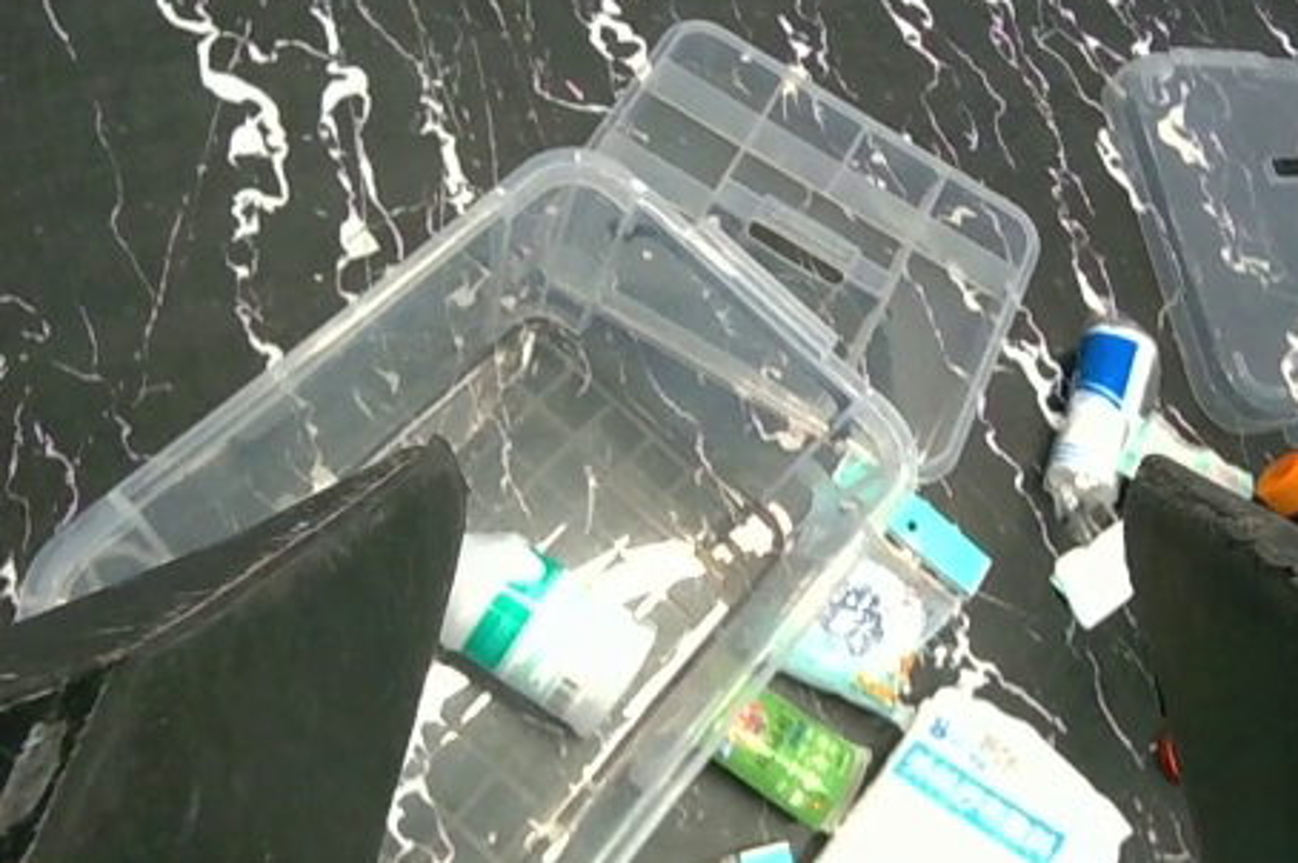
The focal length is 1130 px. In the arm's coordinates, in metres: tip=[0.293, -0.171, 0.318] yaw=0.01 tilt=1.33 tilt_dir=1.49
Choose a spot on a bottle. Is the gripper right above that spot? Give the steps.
Bottle: at (570, 650)
Going straight down, the gripper lands at: (532, 711)
Offset right in the image ≈ 0.010 m
Offset up in the image ≈ 0.021 m
Image right, in the arm's axes = (cos(yaw), sin(yaw)) = (cos(0.01), sin(0.01)) = (1.000, 0.010)
Image up, in the arm's axes = (-sin(yaw), cos(yaw)) = (-0.010, 1.000)
Move = offset right * image right + offset up * image up = 0.010 * (1.000, 0.010) + 0.021 * (-0.010, 1.000) = (0.010, 0.021) m
Target = tip + move = (0.293, -0.171) + (0.010, 0.021) = (0.303, -0.150) m
Distance to move = sqrt(0.010^2 + 0.021^2) = 0.023 m
Lined up (within 0.02 m)? 0.023 >= 0.02, so no
